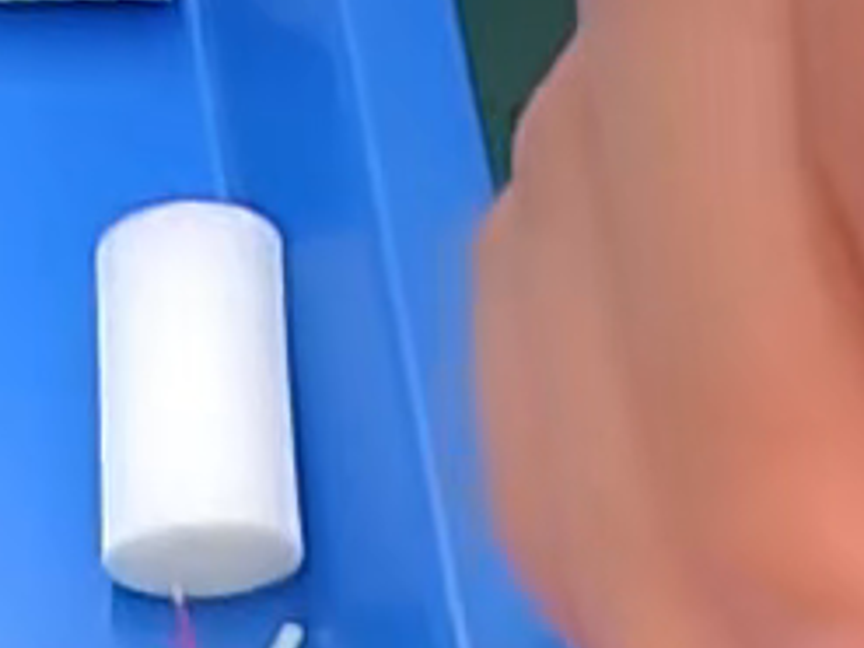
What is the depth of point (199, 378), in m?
0.24
